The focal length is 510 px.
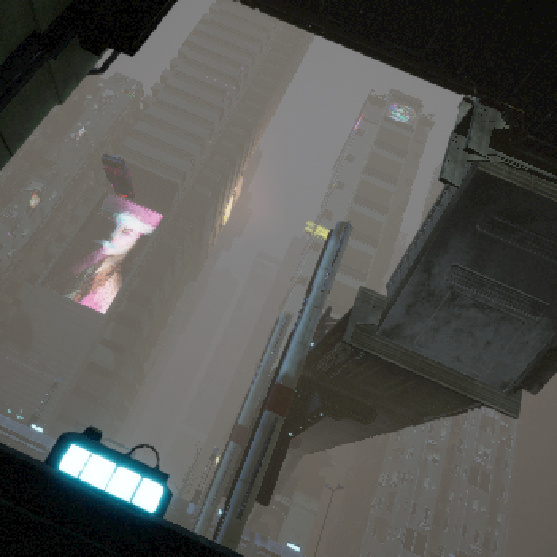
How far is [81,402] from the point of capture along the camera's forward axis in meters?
57.7

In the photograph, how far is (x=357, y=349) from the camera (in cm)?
1678

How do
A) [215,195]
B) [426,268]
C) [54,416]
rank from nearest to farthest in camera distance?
[426,268] → [54,416] → [215,195]

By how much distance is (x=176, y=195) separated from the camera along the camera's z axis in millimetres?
64410

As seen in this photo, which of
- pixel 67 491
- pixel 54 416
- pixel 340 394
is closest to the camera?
pixel 67 491

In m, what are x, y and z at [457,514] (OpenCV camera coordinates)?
(20.28, 26.41, 61.66)

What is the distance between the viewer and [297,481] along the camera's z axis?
64255mm

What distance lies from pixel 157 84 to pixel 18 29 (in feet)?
254

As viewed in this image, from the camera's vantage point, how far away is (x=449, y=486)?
2498 inches

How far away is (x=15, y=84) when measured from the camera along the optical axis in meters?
4.90

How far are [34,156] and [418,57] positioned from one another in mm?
68069

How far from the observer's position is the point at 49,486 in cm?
528

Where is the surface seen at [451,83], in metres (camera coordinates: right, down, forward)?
(3.56, -4.05, 10.15)

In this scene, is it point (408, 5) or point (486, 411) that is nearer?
point (408, 5)

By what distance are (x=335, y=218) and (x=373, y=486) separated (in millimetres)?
38044

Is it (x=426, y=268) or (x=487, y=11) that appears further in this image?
(x=426, y=268)

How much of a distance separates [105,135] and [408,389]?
63.1 metres

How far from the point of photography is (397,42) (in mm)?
9742

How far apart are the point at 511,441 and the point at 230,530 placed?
5859 cm

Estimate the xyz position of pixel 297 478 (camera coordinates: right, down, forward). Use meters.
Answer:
(2.20, 23.63, 64.37)

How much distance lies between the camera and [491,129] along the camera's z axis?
11159 mm

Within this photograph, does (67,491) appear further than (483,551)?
No

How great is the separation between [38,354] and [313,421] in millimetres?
44163
